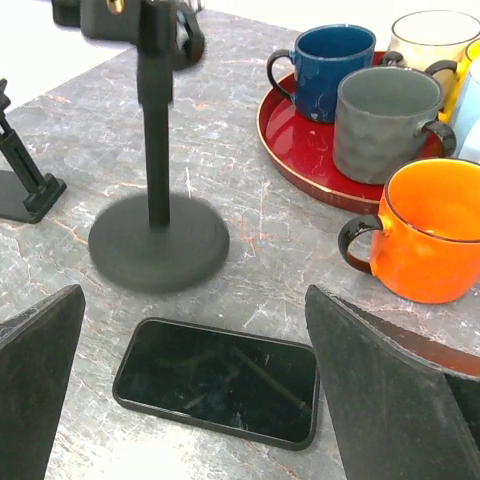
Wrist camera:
**fingertips to the black phone stand @ (19, 195), forward component along the approach axis only, in cm?**
Approximately 26.6 centimetres

**fingertips to the orange mug, forward component along the approach axis only, in cm?**
Approximately 14.6 centimetres

**In this picture, the black phone stand @ (19, 195) is left of the gripper or right?**
Left

**Exercise: find the lateral displacement from the fingertips to the orange mug. Give it in cm.**
Right by 21.3 centimetres

